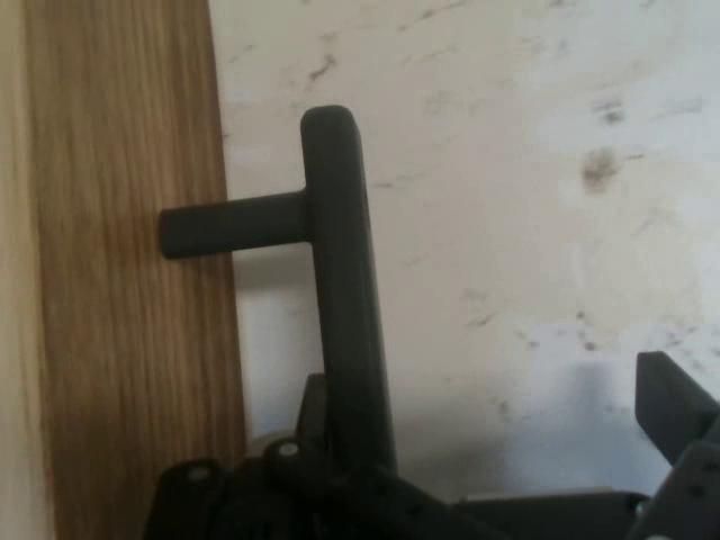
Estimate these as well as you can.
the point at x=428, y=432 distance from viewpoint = 9.1 in
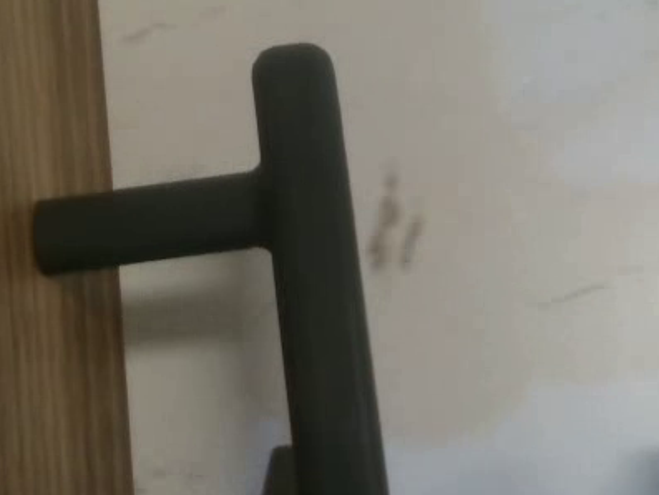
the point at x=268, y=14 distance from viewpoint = 10.3 in
